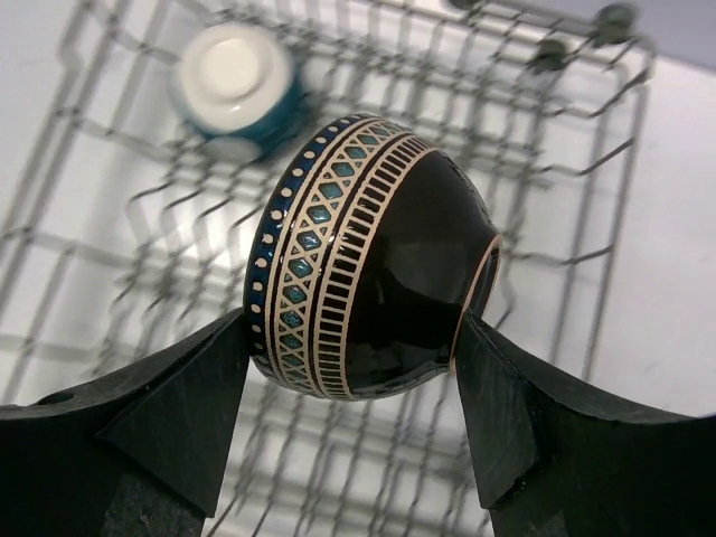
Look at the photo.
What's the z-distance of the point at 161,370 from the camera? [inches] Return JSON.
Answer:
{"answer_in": 3.6}
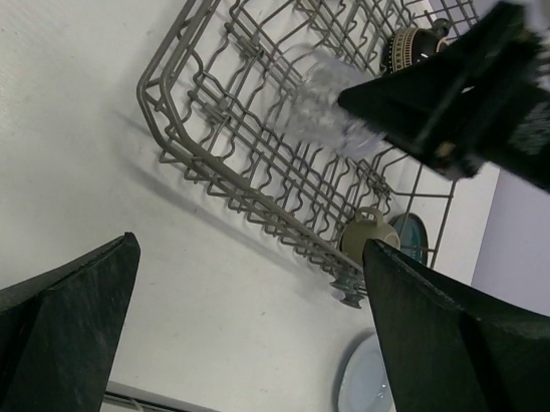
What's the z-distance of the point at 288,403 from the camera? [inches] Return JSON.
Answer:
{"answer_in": 19.0}
